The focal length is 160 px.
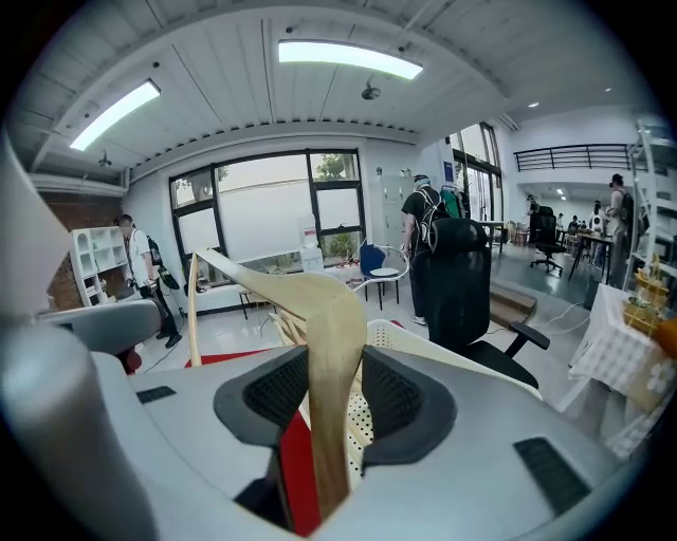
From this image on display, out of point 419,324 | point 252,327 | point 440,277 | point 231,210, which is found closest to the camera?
point 440,277

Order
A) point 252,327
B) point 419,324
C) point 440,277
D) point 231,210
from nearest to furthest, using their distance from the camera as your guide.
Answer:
point 440,277 < point 419,324 < point 252,327 < point 231,210

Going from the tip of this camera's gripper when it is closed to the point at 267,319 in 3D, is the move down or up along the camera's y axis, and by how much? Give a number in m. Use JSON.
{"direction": "down", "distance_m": 0.720}

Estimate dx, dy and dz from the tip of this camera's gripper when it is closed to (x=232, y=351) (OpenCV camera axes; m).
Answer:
(-1.230, 0.952, 1.482)

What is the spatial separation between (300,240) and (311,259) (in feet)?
1.07

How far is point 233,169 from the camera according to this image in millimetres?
2300

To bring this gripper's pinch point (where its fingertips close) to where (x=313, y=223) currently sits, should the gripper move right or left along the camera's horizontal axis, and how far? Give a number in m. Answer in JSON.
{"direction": "left", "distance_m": 0.319}

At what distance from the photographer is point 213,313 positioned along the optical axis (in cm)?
245.0

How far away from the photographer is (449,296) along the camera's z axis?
2.189ft

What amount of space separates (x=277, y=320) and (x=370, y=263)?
6.982 ft

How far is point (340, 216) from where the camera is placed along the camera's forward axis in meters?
2.97

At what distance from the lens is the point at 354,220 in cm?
305.2

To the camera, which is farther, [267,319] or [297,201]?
[297,201]

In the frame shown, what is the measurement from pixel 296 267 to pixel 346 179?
1.96 meters

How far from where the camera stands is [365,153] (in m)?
2.51

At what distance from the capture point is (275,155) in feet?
7.92

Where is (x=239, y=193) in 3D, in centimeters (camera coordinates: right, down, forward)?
(-169.7, -129.6, 243.6)

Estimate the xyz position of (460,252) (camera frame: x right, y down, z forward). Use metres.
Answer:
(0.602, -0.074, 0.659)

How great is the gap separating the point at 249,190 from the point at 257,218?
52.1cm

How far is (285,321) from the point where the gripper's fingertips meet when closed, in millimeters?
207

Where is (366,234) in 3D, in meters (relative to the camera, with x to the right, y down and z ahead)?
(0.604, -0.659, 3.102)

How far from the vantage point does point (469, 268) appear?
2.183ft

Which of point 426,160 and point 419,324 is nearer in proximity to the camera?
point 419,324

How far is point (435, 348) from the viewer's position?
0.848ft

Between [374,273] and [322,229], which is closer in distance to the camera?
[374,273]

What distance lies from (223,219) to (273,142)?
1.57m

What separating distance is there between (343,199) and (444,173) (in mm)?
2466
